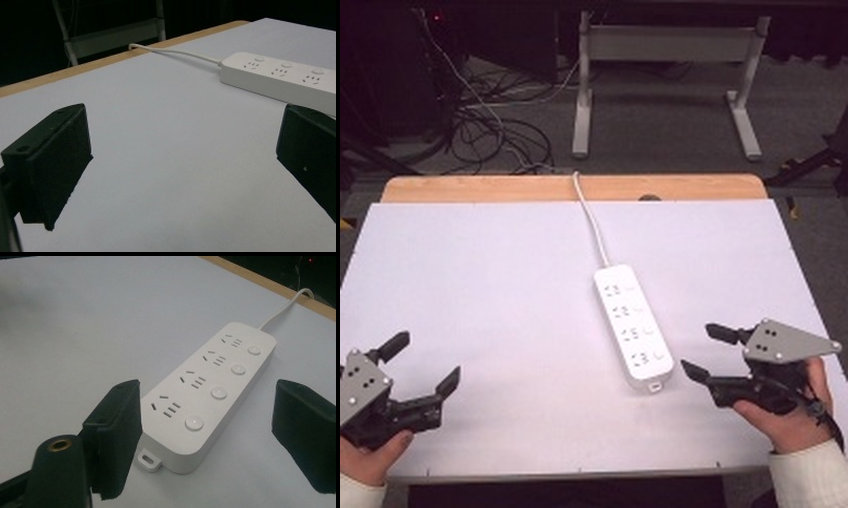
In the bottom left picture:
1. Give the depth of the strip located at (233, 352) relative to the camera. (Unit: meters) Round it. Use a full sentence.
Along the camera's viewing axis, the strip located at (233, 352) is 0.26 meters out.
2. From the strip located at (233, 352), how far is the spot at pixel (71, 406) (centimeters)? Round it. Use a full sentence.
The spot at pixel (71, 406) lies at a distance from the strip located at (233, 352) of about 18 centimeters.
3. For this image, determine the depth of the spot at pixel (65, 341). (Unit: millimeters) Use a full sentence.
The z-distance from the camera to the spot at pixel (65, 341) is 310 millimeters.
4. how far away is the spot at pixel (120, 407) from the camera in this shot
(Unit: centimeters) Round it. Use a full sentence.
Along the camera's viewing axis, the spot at pixel (120, 407) is 8 centimeters out.
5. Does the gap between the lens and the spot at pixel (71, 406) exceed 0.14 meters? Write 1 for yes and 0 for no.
1
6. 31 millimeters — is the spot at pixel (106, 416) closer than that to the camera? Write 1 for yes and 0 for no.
0
